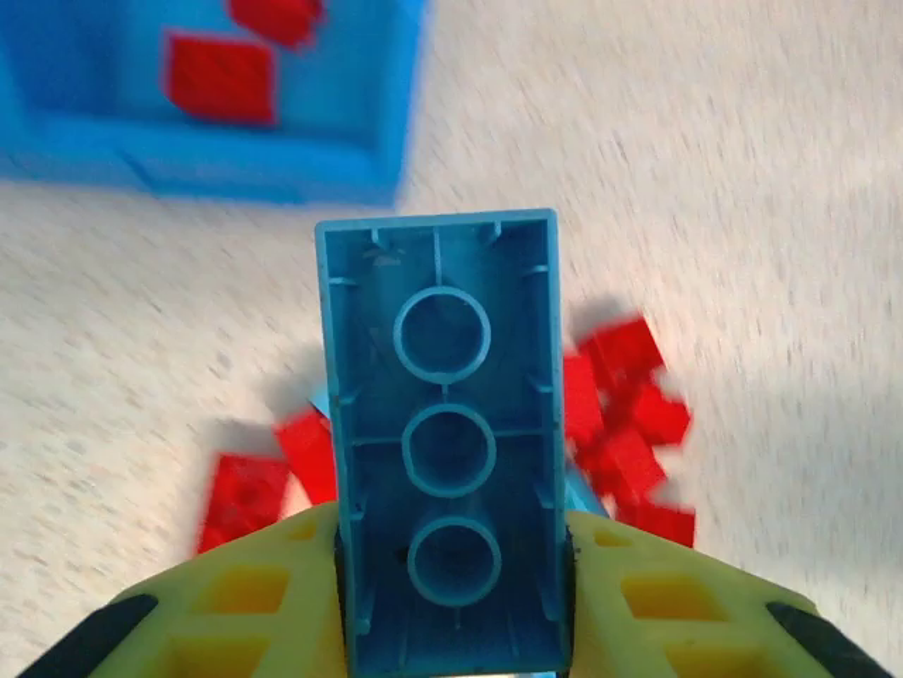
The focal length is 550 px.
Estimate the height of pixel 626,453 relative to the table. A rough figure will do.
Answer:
roughly 30 mm
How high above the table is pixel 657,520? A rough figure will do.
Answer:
roughly 23 mm
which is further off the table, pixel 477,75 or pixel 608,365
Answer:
pixel 608,365
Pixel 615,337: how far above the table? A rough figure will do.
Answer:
roughly 23 mm
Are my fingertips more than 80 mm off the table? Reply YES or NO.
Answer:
YES
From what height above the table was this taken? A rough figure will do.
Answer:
roughly 267 mm
